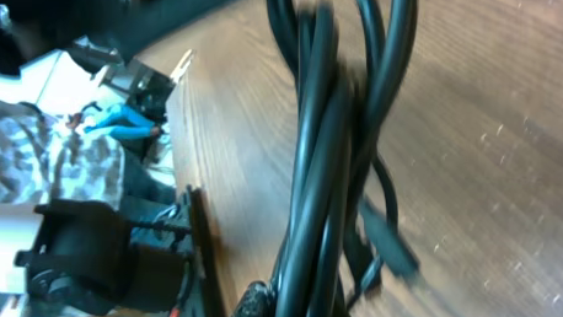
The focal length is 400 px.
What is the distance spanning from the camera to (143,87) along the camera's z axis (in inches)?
148.70

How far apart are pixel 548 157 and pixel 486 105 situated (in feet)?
0.180

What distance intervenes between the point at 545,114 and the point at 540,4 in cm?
7.9

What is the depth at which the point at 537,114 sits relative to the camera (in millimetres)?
214

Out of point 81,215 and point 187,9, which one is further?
point 81,215

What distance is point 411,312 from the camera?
0.233m

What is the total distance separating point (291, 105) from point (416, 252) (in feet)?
0.794

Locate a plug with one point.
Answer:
(390,242)

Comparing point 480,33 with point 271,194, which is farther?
point 271,194

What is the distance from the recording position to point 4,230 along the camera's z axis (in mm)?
335

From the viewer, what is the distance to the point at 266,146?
45.5cm

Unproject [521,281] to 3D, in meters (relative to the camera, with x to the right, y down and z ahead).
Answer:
(0.119, 0.061, 0.190)

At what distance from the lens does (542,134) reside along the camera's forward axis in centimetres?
20.8

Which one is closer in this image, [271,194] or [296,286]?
[296,286]

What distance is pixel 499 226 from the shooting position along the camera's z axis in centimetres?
20.9

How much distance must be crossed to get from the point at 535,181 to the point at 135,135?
3663 millimetres

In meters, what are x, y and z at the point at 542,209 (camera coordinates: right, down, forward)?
(0.133, 0.026, 0.195)

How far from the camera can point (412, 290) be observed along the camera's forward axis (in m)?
0.237
